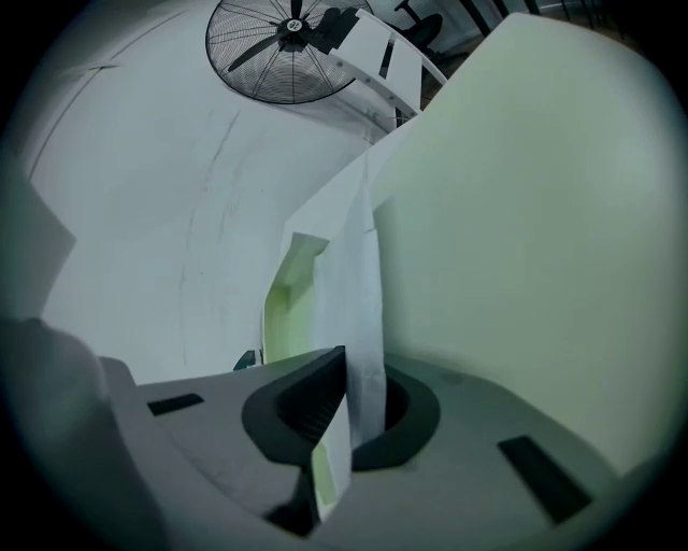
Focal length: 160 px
[request] Depth estimate for the spot at (334, 123), please.
[reply] That's 73.9 centimetres.
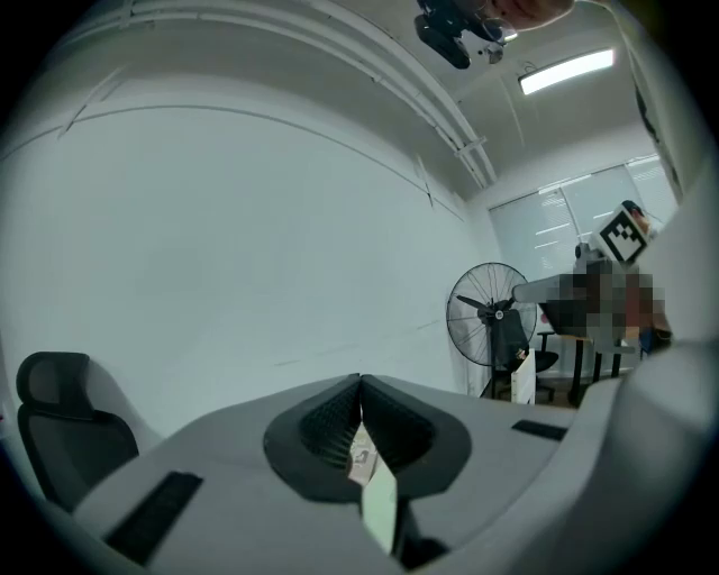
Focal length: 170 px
[request] Depth estimate for the spot at (397, 233), please.
[reply] That's 96.4 centimetres.
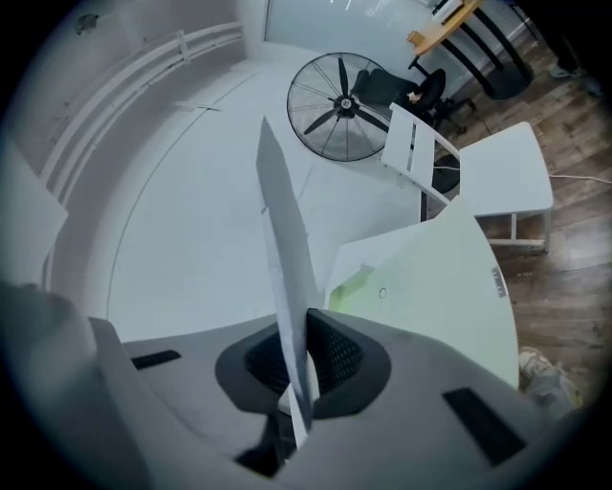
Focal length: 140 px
[request] Depth estimate for the spot at (240, 292), please.
[reply] That's 71.2 centimetres.
